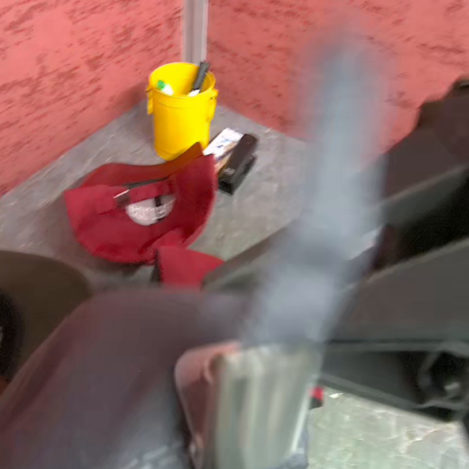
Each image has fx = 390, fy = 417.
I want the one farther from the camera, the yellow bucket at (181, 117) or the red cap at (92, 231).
the yellow bucket

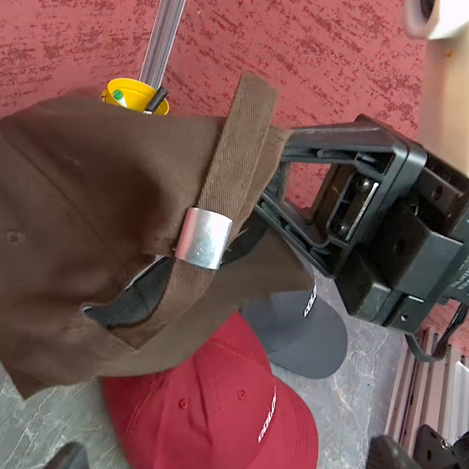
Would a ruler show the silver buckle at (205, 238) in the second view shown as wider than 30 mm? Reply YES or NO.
NO

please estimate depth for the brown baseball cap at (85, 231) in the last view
around 166 mm

